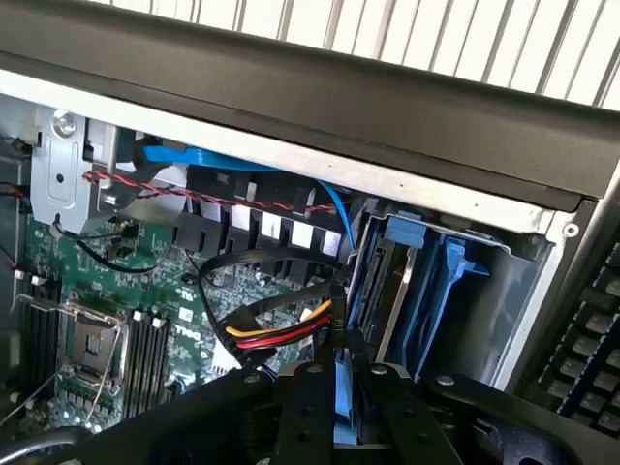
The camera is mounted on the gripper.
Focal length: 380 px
- the surface at (511,18)/the disk at (395,291) farther from lens: The surface at (511,18).
- lens-to-grey bay wall at (504,300) distance: 183mm.
- the surface at (283,383) vs the surface at (387,240) closest: The surface at (283,383).
- the surface at (496,233) camera range: 158mm.
- the surface at (438,86) z-depth: 138mm.
